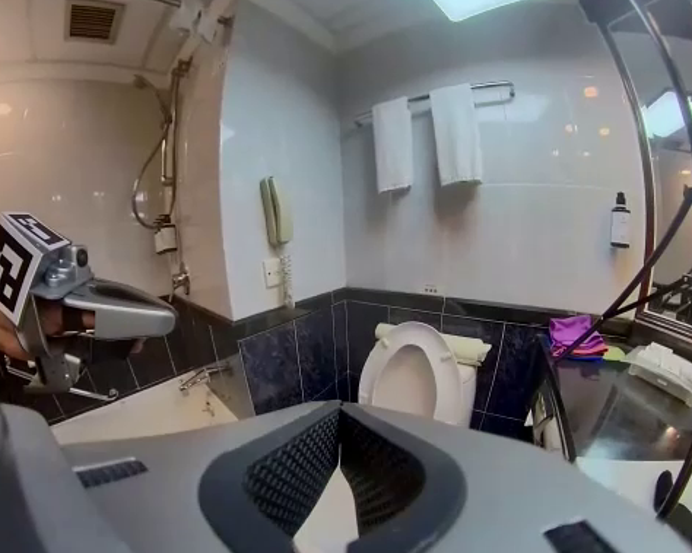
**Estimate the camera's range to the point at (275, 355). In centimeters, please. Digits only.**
73.8

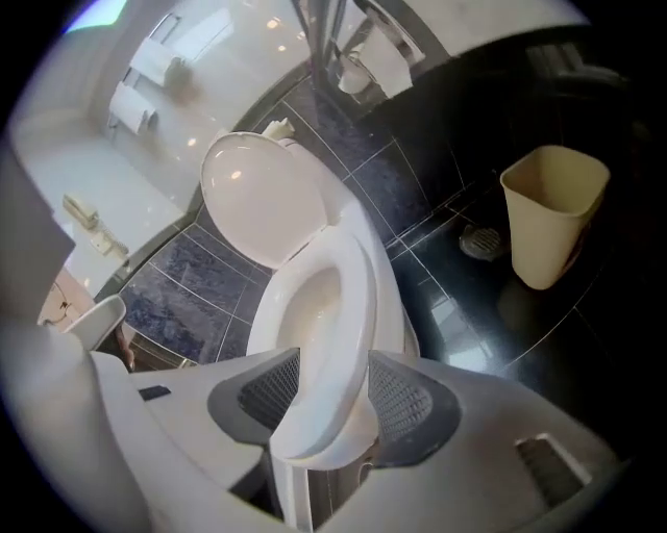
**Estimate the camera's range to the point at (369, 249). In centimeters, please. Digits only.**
27.1

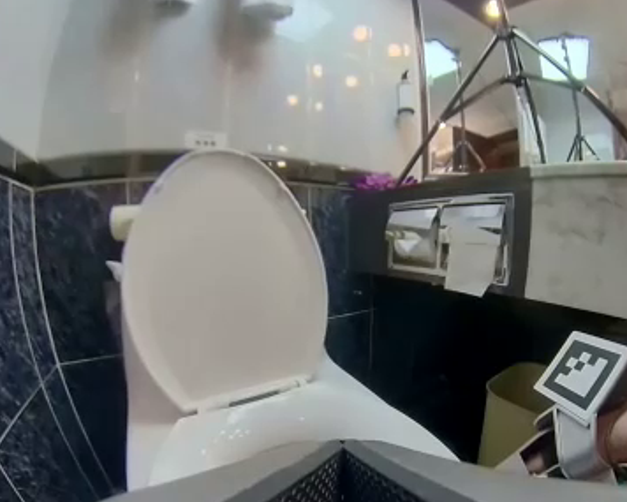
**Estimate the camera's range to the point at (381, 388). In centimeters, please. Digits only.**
93.4

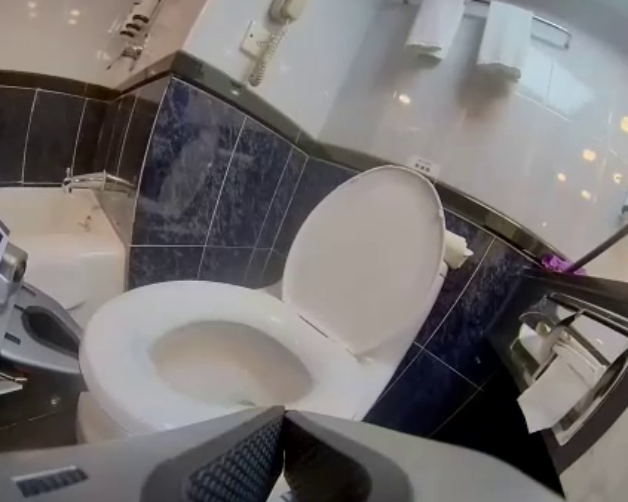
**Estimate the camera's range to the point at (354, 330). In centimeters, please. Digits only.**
49.3

